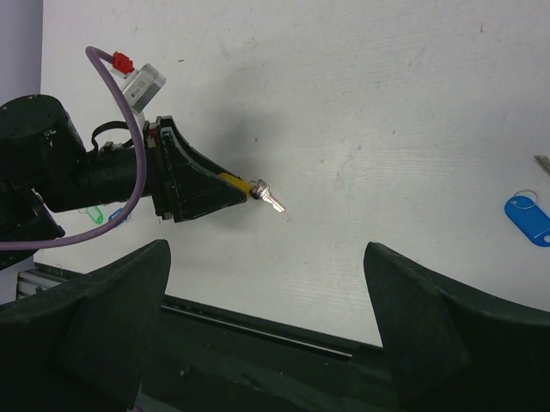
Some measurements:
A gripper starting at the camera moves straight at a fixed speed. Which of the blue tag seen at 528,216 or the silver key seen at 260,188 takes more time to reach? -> the silver key
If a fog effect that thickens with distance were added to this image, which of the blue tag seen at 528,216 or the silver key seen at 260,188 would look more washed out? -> the silver key
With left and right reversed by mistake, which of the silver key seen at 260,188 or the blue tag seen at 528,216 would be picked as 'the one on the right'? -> the silver key
